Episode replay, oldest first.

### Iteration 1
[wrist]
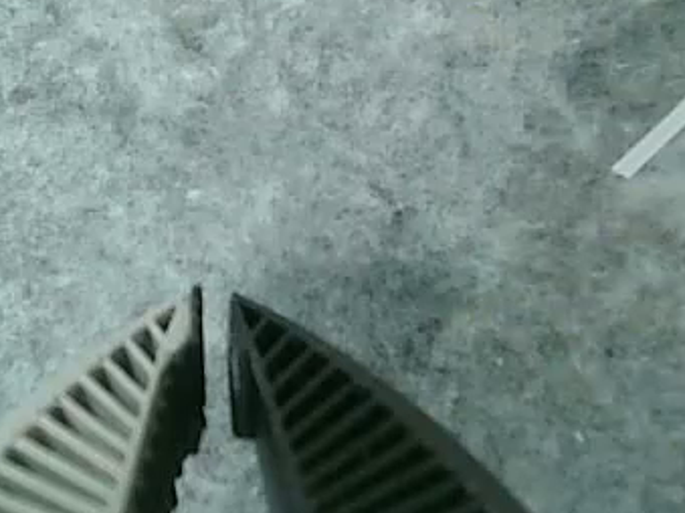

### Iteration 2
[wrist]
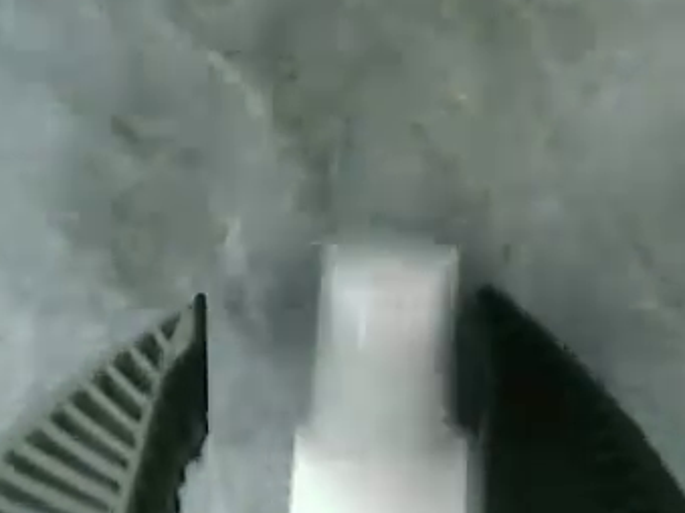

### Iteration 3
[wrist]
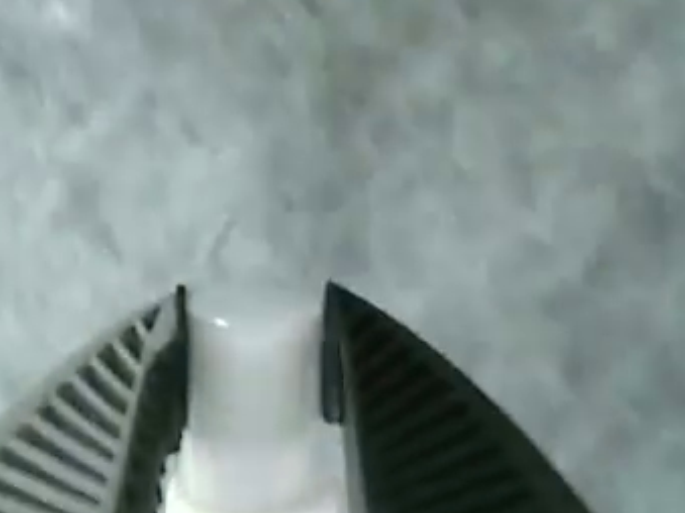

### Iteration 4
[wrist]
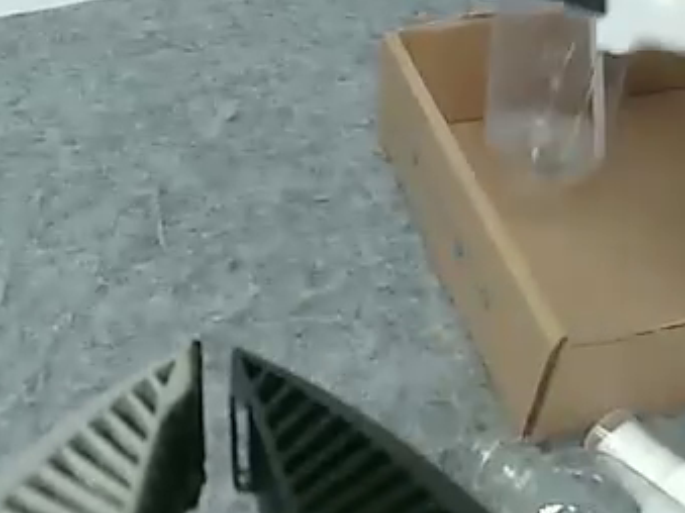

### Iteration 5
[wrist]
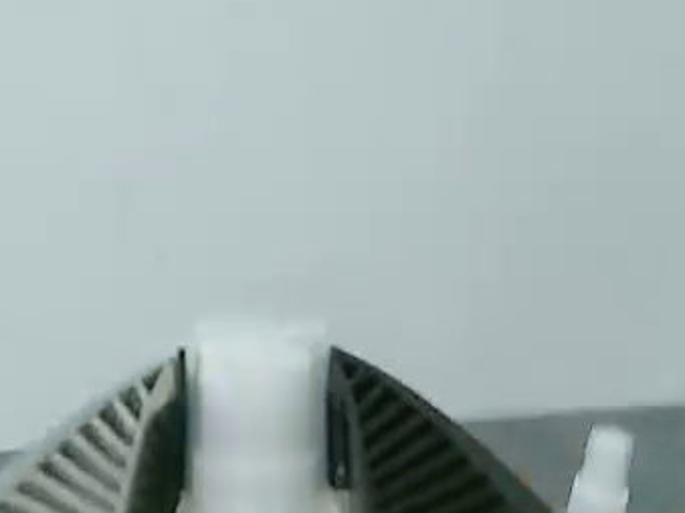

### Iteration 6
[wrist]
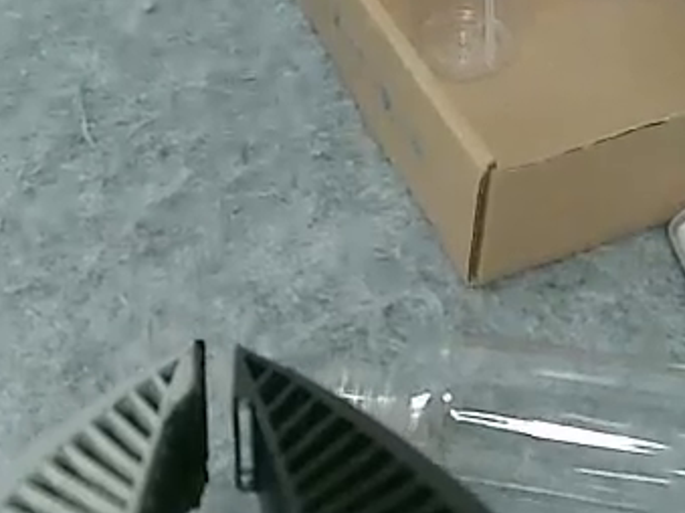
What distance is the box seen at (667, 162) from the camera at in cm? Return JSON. {"answer_cm": 30.9}
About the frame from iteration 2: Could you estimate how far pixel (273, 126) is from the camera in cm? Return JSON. {"answer_cm": 15.1}
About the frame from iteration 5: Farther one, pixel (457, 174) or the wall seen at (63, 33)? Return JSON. {"answer": "pixel (457, 174)"}
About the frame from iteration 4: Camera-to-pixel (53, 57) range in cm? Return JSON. {"answer_cm": 38.6}
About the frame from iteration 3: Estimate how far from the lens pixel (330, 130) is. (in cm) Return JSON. {"answer_cm": 16.1}
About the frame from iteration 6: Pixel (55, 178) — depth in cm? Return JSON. {"answer_cm": 39.8}
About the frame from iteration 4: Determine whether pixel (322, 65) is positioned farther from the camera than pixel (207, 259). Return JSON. {"answer": true}
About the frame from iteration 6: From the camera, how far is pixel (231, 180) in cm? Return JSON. {"answer_cm": 38.7}
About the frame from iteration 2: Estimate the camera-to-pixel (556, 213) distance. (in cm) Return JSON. {"answer_cm": 15.1}
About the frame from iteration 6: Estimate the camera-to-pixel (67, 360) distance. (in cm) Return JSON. {"answer_cm": 33.6}
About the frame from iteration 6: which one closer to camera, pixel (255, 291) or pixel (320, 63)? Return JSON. {"answer": "pixel (255, 291)"}
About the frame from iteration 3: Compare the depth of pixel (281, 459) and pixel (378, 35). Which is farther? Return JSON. {"answer": "pixel (378, 35)"}
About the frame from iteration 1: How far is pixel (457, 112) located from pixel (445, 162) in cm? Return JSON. {"answer_cm": 0.9}
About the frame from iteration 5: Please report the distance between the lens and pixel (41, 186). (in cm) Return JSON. {"answer_cm": 59.7}
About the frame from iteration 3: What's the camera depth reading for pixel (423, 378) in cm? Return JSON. {"answer_cm": 11.3}
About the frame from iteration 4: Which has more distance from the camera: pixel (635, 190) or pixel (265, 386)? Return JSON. {"answer": "pixel (635, 190)"}
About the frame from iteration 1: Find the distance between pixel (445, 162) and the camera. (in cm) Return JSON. {"answer_cm": 14.8}
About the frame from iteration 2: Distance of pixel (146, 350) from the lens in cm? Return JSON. {"answer_cm": 12.1}
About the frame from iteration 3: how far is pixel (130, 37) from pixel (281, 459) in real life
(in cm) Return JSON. {"answer_cm": 7.8}
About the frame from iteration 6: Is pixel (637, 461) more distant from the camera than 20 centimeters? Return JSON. {"answer": true}
